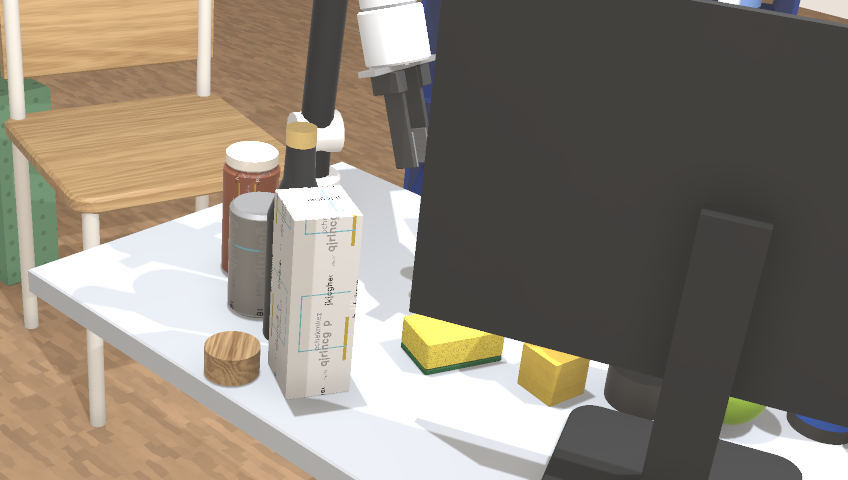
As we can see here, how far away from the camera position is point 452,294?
1.02 metres

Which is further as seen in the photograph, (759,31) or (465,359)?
(465,359)

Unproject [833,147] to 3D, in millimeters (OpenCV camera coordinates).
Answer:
(307, -69, 861)

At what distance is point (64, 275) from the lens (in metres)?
1.27

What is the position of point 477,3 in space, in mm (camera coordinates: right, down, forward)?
(42, -188, 910)

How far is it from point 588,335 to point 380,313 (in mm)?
327

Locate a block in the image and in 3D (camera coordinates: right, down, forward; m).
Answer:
[552,374], at (0.125, 0.131, 1.115)

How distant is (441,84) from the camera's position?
0.95m

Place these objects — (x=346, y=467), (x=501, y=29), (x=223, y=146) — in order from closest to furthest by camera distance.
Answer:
(x=501, y=29) → (x=346, y=467) → (x=223, y=146)

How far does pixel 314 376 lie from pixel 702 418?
0.36 meters

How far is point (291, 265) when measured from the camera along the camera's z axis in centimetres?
103.3

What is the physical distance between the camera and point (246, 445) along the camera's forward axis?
6.850 ft

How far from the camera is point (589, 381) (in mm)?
1177

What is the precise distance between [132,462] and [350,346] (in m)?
1.06

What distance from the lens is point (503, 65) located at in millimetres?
923

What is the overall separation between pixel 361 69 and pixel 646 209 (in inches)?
126.73

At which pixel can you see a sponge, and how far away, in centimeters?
[447,345], 115.2 centimeters

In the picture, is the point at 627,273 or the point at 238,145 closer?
the point at 627,273

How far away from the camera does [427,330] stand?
3.816ft
